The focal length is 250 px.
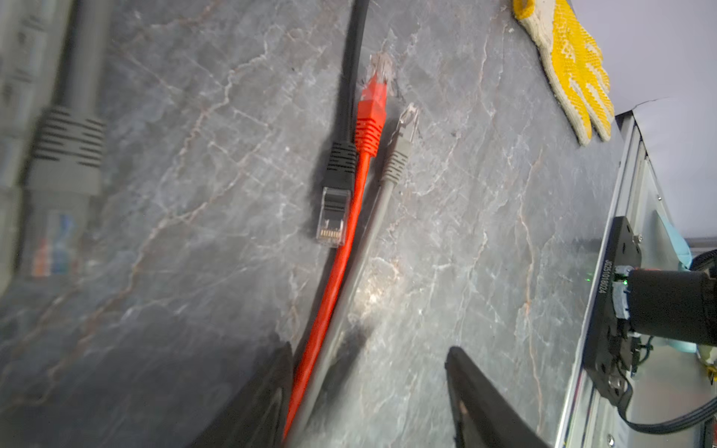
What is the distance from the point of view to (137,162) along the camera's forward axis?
0.270ft

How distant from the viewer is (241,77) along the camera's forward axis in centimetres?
10.2

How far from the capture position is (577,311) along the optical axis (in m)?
0.234

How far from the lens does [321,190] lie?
115mm

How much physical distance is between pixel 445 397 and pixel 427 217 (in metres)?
0.094

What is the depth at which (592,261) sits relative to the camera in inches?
10.32

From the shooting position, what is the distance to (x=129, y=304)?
0.078 m

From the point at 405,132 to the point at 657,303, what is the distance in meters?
0.296

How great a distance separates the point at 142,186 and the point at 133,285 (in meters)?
0.030

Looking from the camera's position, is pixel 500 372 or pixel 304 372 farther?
pixel 500 372

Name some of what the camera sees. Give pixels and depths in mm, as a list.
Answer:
- black plug (333, 209): 112 mm
- red plug (372, 108): 119 mm
- grey plug (402, 143): 132 mm

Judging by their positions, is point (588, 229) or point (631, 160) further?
point (631, 160)

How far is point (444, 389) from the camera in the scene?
140 mm

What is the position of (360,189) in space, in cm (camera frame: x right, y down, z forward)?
(-0.1, -1.4, 12.0)

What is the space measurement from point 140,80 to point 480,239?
18.4cm

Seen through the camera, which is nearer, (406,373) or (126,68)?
(126,68)

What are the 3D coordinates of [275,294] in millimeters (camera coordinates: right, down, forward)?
(-35, 27, 100)

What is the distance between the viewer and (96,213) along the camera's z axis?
0.249ft
